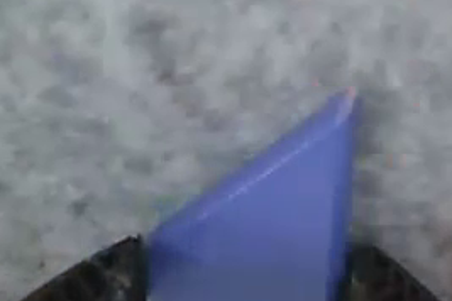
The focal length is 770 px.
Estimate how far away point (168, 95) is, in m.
0.113
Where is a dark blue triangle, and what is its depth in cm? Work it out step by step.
Pixel: (261, 251)
Edges: (149, 258), (342, 273)
Size in the image = √((342 − 149)² + (273 − 258)²) = 194 px
Real size ≈ 3.1 cm
Distance = focal length × real size / size in the image = 770 × 3.1 / 194 = 12.3 cm
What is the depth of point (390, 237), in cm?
11.8
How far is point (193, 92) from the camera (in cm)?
11.2
